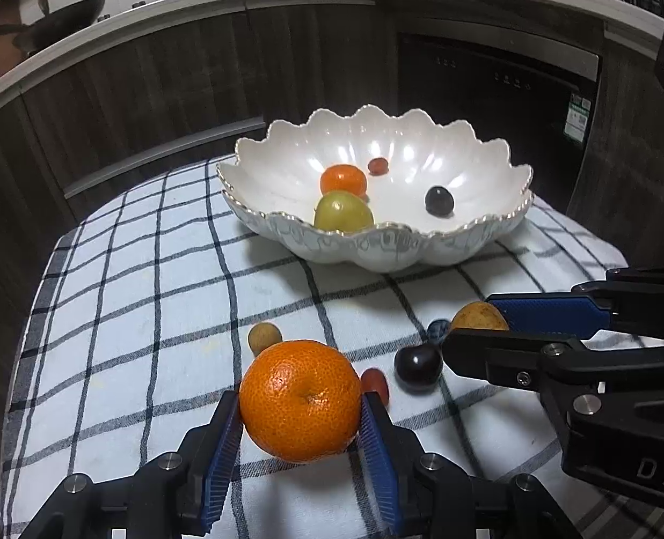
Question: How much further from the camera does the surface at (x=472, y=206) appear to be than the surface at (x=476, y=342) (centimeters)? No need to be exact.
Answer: 20

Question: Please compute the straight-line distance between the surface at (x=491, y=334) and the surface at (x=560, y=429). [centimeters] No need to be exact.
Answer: 5

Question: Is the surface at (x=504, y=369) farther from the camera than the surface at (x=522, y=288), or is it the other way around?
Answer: surface at (x=522, y=288)

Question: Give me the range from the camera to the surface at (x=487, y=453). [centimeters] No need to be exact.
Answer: 14

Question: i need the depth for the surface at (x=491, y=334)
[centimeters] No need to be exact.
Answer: 10

